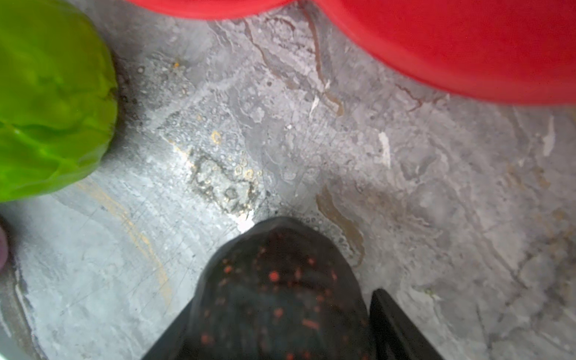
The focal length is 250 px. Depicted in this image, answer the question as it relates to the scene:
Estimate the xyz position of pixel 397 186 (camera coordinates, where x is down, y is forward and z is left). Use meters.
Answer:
(0.002, 0.098, -0.043)

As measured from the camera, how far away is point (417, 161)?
9.5cm

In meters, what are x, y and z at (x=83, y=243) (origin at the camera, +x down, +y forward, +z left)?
(0.030, 0.130, 0.105)

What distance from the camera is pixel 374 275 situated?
0.106m

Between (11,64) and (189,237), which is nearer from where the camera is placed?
(11,64)

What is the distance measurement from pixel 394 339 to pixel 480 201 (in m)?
0.057

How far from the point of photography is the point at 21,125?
74mm

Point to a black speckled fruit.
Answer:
[276, 310]

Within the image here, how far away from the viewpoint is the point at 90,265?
132mm

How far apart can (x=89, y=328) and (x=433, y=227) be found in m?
0.177

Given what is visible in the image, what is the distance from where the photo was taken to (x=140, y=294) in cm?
12.9

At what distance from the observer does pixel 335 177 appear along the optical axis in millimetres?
102

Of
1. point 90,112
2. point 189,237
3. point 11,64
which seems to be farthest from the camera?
point 189,237

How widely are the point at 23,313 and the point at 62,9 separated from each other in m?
0.158

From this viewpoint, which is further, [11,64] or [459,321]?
[459,321]

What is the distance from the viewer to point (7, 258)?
0.135 m

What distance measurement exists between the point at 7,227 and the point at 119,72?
0.108 m

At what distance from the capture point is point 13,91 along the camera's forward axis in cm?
7.0
